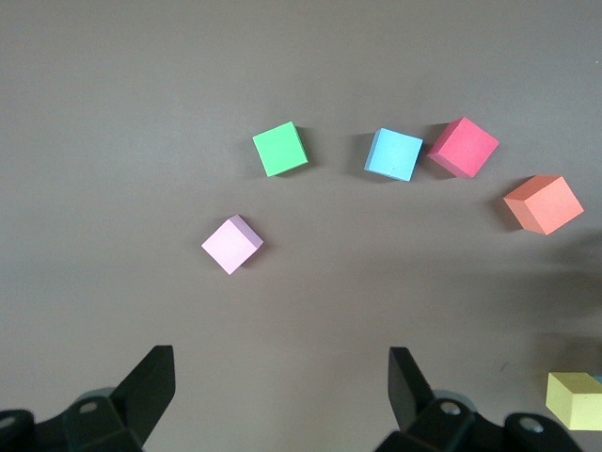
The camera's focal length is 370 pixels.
Operator: Test item: indicate whether the pink cube @ (465, 146) is located left or right of the gripper.
Robot: right
Operator: Looking at the wrist camera feed, what's the up/down separation between the pink cube @ (465, 146) and the gripper's pointing line, in centimetres?
Robot: up by 14.8 cm
Operator: How far forward is the pink cube @ (465, 146), measured from the fingertips along where the gripper points, in centimetres?
Robot: approximately 35.3 cm
Operator: How far ahead of the fingertips, along the approach axis, is the green block, in centimetres?
Robot: approximately 36.4 cm
Operator: In gripper terms, how much left/right and up/down until the tool tip points at the green block, in centimetres?
Robot: left by 2.6 cm and up by 15.0 cm
